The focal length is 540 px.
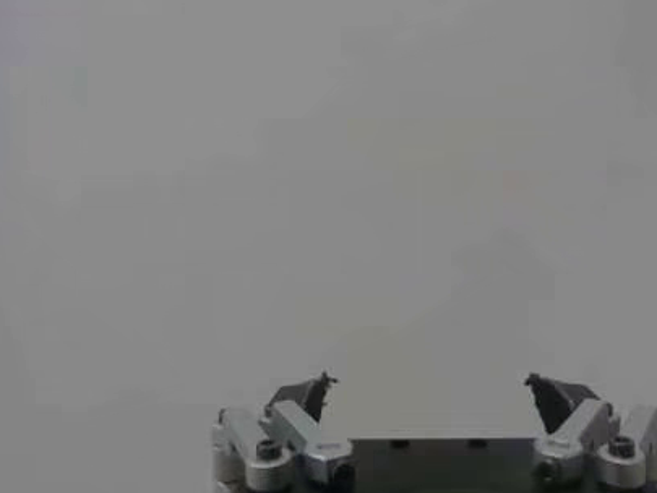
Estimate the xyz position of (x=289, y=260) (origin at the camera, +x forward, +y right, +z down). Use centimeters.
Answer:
(57.9, -3.9, 1.5)

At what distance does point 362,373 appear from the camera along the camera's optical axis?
1.847 feet

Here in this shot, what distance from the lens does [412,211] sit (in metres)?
0.55

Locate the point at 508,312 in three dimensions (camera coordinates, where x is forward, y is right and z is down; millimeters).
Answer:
(527, 185, 67)

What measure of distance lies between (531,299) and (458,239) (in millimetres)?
97

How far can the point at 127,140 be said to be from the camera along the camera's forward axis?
0.62 m

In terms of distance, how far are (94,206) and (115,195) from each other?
0.03 metres

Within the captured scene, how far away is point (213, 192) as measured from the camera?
0.60 metres

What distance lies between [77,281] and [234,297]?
180 mm

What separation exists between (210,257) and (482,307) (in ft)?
0.97

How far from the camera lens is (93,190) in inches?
24.63

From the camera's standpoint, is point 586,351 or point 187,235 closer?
point 586,351

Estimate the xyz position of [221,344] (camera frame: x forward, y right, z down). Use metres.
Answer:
(0.595, -0.114, 0.106)

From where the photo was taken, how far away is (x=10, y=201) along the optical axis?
0.65 metres

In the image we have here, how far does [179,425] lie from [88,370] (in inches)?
4.71

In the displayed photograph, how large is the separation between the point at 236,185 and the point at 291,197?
0.202ft

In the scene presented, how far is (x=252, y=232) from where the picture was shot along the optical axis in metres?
0.59

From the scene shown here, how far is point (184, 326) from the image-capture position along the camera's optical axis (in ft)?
1.98

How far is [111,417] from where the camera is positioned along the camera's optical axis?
62.3 centimetres

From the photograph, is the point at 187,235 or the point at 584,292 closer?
the point at 584,292
